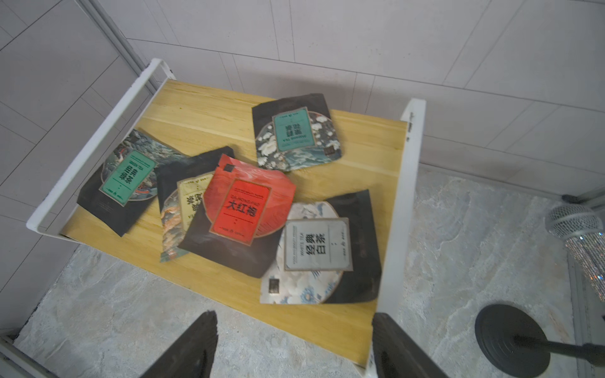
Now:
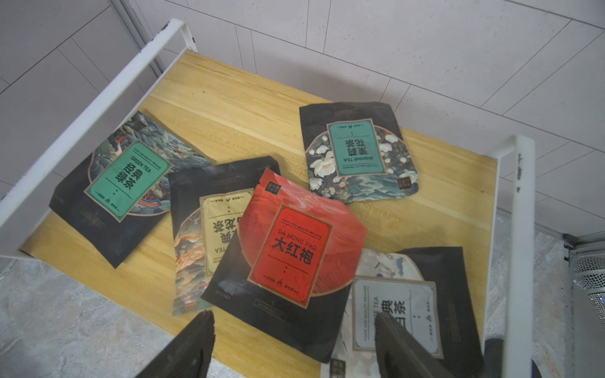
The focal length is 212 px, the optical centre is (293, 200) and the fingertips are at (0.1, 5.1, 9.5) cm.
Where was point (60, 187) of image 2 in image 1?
[83, 189]
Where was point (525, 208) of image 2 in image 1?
[411, 152]
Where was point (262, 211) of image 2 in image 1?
[221, 184]
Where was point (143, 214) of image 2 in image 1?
[139, 199]
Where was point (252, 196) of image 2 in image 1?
[213, 175]
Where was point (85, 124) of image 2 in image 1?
[96, 142]
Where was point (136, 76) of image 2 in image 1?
[127, 106]
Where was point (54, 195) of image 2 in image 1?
[79, 194]
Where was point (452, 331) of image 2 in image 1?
[360, 251]
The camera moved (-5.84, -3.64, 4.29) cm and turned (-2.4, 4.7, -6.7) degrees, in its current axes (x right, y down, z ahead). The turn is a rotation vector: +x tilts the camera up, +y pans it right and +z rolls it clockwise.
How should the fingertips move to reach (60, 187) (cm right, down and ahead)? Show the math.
Same point in image 1: (83, 189)
Lens distortion: small
Corrected for the turn = (83, 189) rotated by (2.4, -4.7, 6.7) degrees = (48, 151)
Shift in y = 151 - 187 = -36 px
Pixels from centre = 151 - 200 = -49 px
Depth = (focal length * move down - pixels from centre * move ahead) / shift = (212 * (-3.64) - (-49) * 4.29) / (-36) = (-771.68 - (-210.21)) / (-36) = -561.47 / (-36) = 15.6 cm
Right of the camera = (x - centre x) * depth / focal length = (60 - 293) * 15.6 / 212 = -17.1 cm
Down from the camera = (y - centre y) * depth / focal length = (187 - 200) * 15.6 / 212 = -1.0 cm
Offset = (right, down, depth) - fingertips = (-17.1, -1.0, 15.6) - (0.1, 5.1, 9.5) = (-17.2, -6.1, 6.1) cm
Would the fingertips close on that exact spot? no
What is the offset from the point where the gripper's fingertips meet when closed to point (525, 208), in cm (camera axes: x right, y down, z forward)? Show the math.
Same point in image 1: (411, 152)
Lens distortion: small
Corrected for the turn = (411, 152) rotated by (2.4, -4.7, 6.7) degrees = (395, 158)
Shift in x = 395 - 525 = -130 px
Pixels from centre = 395 - 293 = 102 px
Depth = (focal length * move right - pixels from centre * move ahead) / shift = (212 * (-5.84) - 102 * 4.29) / (-130) = (-1238.08 - 437.58) / (-130) = -1675.66 / (-130) = 12.9 cm
Right of the camera = (x - centre x) * depth / focal length = (525 - 293) * 12.9 / 212 = 14.1 cm
Down from the camera = (y - centre y) * depth / focal length = (208 - 200) * 12.9 / 212 = 0.5 cm
Offset = (right, down, depth) - fingertips = (14.1, 0.5, 12.9) - (0.1, 5.1, 9.5) = (14.0, -4.6, 3.4) cm
Would the fingertips close on that exact spot? no
